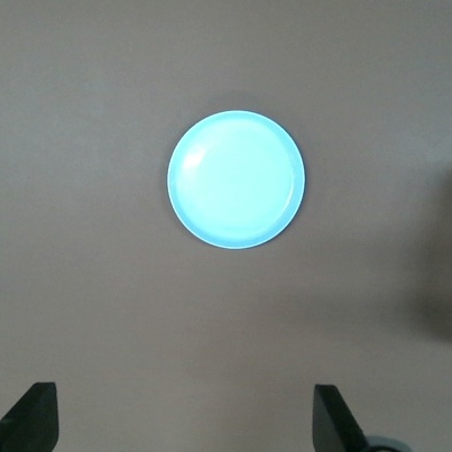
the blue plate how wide 7.3 inches
